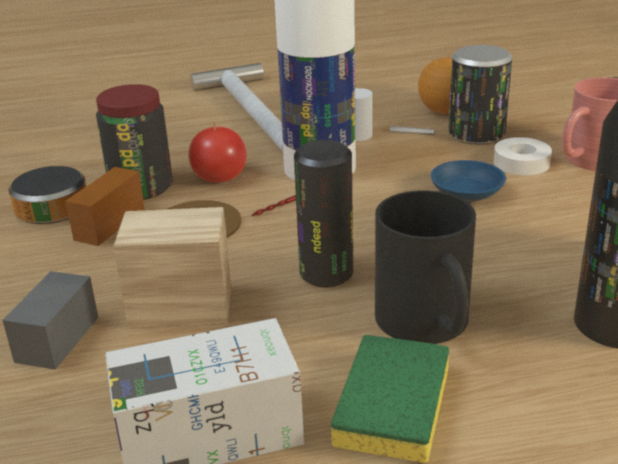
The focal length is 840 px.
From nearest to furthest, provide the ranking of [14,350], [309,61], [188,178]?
[14,350] → [309,61] → [188,178]

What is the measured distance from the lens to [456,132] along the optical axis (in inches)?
42.47

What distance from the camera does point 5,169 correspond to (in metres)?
1.062

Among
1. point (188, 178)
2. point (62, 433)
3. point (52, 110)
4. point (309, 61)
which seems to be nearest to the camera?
point (62, 433)

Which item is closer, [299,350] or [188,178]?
[299,350]

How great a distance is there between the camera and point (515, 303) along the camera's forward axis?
0.772 meters

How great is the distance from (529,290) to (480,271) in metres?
0.052

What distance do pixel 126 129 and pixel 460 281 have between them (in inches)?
17.44

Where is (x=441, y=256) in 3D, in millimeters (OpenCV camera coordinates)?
(107, 20, 680)

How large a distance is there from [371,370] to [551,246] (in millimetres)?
294

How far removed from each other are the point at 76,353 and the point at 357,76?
28.82 inches

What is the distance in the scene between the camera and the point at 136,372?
1.959ft

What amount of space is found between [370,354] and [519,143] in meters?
0.458

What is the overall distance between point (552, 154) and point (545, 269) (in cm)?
27.0

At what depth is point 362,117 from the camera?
42.64 inches

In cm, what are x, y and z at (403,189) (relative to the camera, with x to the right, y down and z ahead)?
(11.0, -4.9, 97.5)

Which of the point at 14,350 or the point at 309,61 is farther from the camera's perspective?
the point at 309,61

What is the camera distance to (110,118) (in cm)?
92.6

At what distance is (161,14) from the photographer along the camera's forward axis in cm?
165.9

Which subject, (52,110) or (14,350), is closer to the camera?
(14,350)

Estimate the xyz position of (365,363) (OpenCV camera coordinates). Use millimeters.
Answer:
(45, 104, 668)

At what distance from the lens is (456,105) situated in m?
1.063

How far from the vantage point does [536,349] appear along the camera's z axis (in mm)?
713
